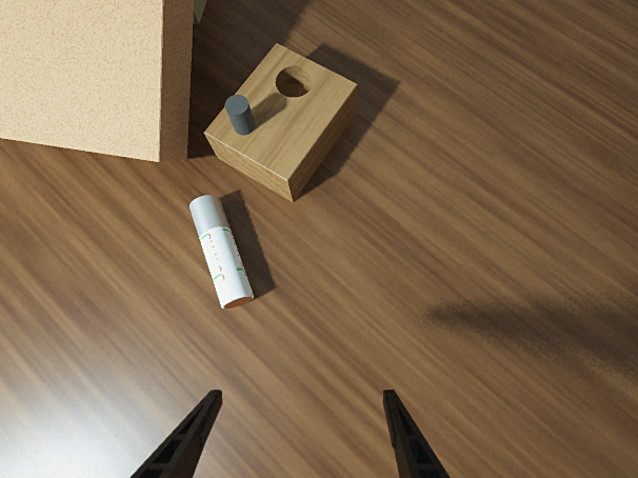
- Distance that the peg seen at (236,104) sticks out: 19 mm
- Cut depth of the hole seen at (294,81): 16 mm
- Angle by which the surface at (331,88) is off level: 0°
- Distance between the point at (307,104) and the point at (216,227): 89 mm
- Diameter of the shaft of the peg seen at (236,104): 13 mm
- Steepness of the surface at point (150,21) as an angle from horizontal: 32°
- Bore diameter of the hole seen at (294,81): 23 mm
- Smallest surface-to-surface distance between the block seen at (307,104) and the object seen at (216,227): 24 mm
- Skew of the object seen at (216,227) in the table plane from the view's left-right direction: 69°
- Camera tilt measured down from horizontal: 71°
